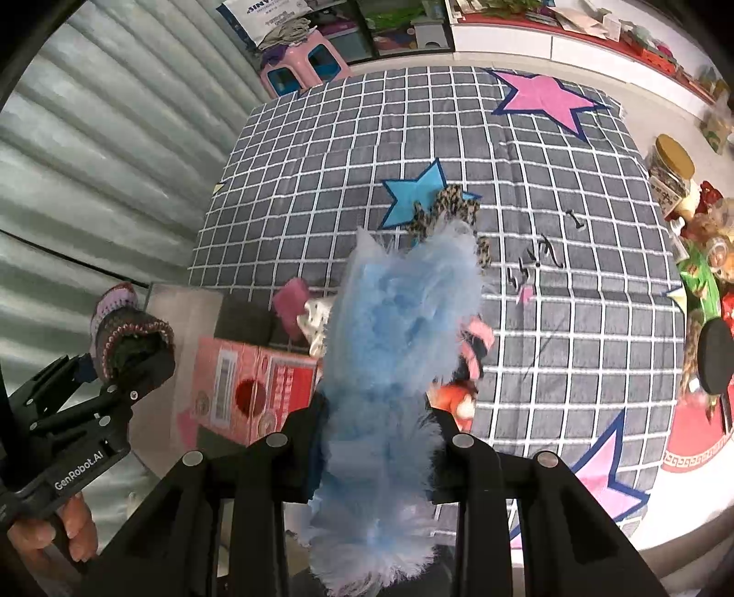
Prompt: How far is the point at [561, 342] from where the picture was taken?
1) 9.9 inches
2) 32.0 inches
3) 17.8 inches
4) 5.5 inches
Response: 1

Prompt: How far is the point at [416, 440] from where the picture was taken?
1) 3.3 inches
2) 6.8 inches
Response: 1

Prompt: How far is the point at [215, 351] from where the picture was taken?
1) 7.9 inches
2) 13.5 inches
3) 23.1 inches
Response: 1

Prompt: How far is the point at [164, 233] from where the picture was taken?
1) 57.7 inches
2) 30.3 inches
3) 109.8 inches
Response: 2

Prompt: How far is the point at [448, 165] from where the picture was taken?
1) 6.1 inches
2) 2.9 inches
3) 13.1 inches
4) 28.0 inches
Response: 3

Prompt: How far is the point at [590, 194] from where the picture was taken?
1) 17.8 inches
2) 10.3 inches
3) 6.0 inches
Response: 2

